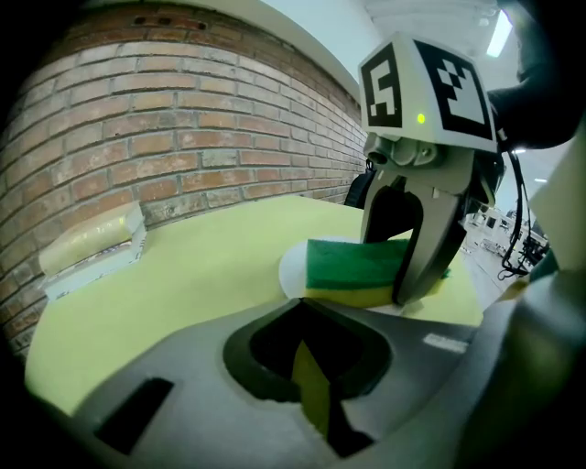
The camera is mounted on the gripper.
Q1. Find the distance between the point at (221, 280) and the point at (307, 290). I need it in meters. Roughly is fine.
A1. Looks like 0.11 meters.

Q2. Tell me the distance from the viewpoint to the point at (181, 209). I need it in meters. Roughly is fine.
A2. It's roughly 0.31 meters from the lens.

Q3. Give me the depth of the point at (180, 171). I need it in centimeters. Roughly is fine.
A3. Roughly 28 centimeters.

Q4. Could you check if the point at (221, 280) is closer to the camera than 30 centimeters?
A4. yes

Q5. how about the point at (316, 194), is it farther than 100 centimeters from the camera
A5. no

